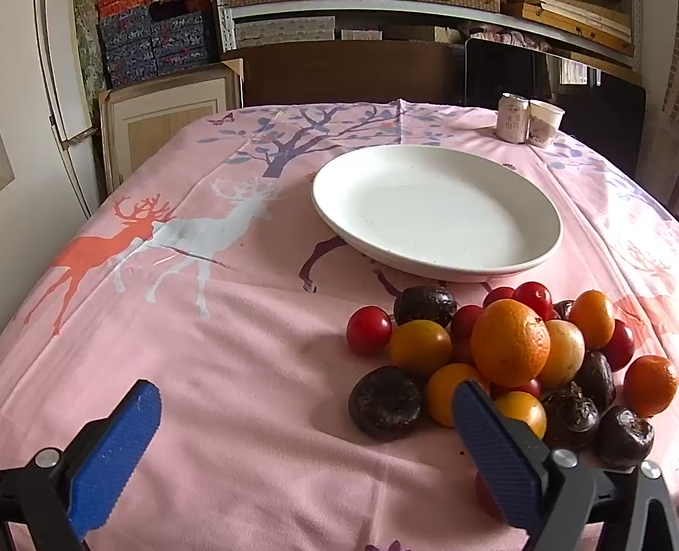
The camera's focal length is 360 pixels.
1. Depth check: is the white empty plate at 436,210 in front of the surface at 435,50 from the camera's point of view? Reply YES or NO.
YES.
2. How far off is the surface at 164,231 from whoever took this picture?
Its depth is about 34.9 cm.
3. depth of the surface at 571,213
Roughly 38.6 cm.
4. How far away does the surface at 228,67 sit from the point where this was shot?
About 115.3 cm from the camera.
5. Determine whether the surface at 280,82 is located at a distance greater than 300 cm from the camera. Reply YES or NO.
NO.
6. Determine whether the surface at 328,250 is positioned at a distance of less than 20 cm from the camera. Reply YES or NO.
NO.
